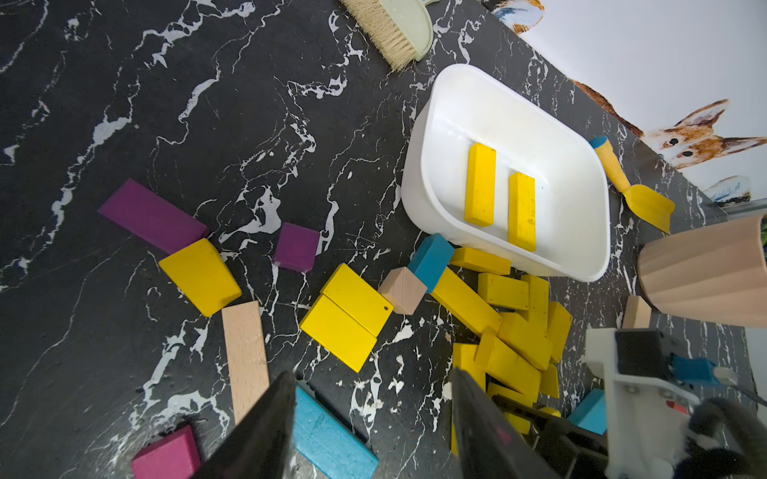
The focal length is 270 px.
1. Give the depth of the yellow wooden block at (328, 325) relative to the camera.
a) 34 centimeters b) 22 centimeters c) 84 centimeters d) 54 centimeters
b
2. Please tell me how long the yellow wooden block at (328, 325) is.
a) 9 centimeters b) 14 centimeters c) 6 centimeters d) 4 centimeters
c
